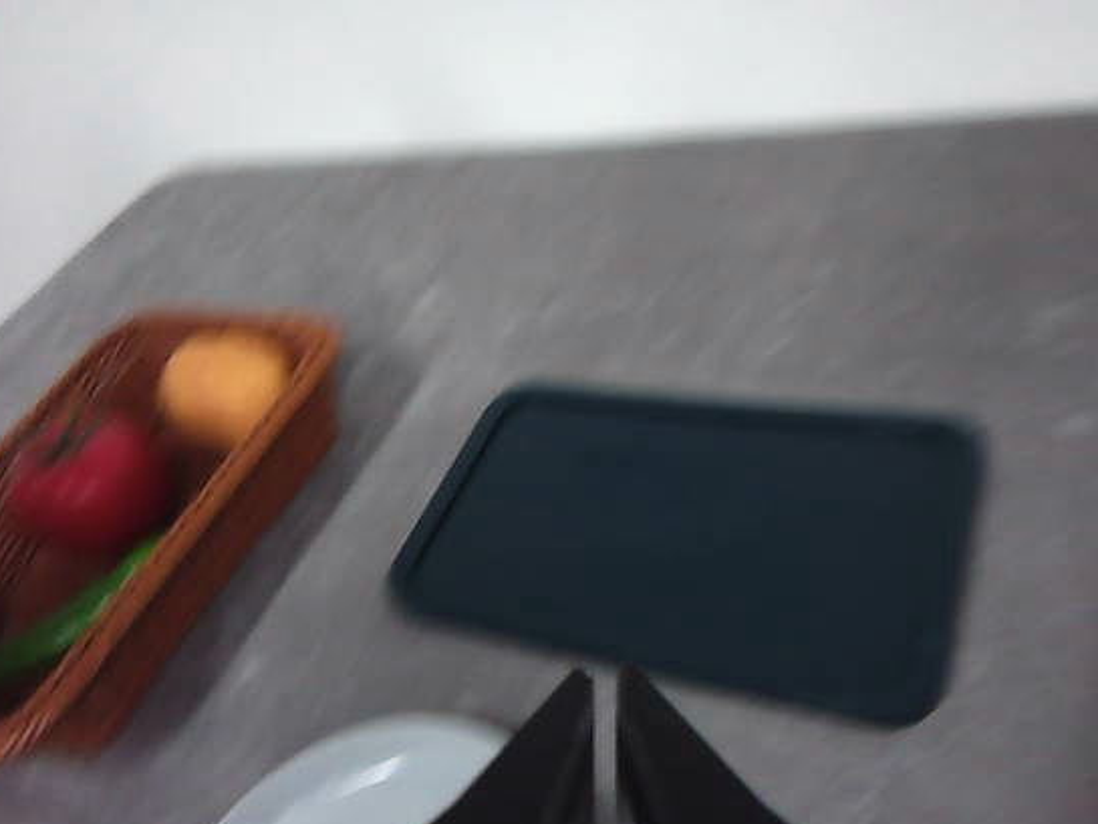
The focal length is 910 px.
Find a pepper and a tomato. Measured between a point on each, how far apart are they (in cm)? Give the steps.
Pepper: at (23, 655), depth ≈ 45.4 cm
Tomato: at (89, 478), depth ≈ 49.2 cm
Offset in the image plane ≈ 8.9 cm
Depth offset = 49.2 − 45.4 = 3.8 cm
Distance = √(offset in the image plane² + depth offset²) = √(8.9² + 3.8²) = 9.7 cm
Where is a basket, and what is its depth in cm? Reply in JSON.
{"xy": [81, 704], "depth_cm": 41.8}
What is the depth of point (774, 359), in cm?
49.7
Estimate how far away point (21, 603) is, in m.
0.533
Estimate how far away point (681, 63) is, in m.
0.644
